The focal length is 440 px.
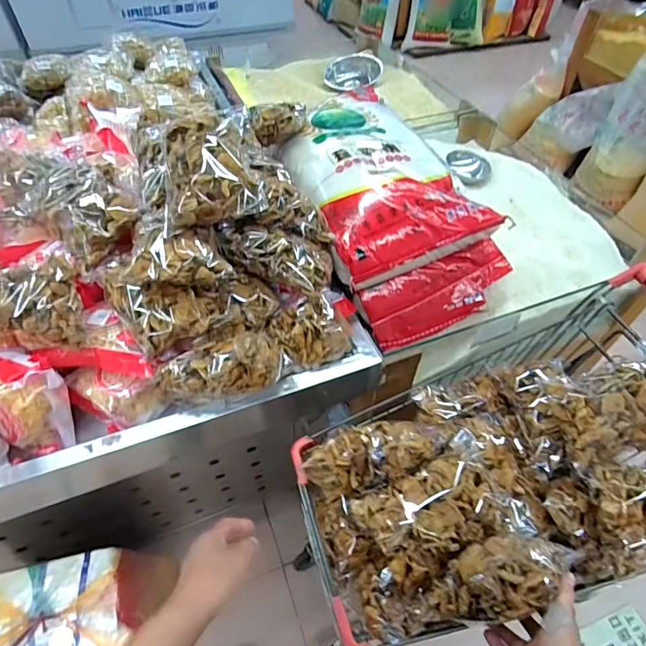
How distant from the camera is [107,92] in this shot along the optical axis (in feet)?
3.522

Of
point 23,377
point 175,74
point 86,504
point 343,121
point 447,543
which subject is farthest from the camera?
point 175,74

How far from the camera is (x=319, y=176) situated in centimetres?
89.0

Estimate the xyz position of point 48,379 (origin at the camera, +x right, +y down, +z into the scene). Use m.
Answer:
(-0.419, 0.087, 0.672)

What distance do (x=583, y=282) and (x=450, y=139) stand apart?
2.353 feet

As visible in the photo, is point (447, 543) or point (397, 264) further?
point (397, 264)

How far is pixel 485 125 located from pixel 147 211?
1.198 meters

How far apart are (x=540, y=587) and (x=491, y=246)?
62.4cm

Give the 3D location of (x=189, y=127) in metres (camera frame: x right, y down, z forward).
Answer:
(-0.203, -0.296, 0.667)

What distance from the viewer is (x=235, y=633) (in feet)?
4.010

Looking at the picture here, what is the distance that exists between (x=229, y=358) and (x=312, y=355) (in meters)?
0.154

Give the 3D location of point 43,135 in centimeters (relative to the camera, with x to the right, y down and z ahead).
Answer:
(-63.6, -42.8, 100.2)

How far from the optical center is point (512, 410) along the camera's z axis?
30.60 inches

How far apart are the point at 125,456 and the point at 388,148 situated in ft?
3.281

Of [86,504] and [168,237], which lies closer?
[168,237]

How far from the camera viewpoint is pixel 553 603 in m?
0.498

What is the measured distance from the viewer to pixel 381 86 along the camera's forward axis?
1562 mm

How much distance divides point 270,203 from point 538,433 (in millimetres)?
573

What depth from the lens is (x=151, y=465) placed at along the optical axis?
1.194 metres

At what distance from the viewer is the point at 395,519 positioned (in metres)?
0.616

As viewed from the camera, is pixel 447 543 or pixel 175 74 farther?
pixel 175 74

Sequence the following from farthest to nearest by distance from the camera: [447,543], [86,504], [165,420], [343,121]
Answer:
[86,504] > [343,121] > [165,420] > [447,543]

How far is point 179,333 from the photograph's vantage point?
27.15 inches
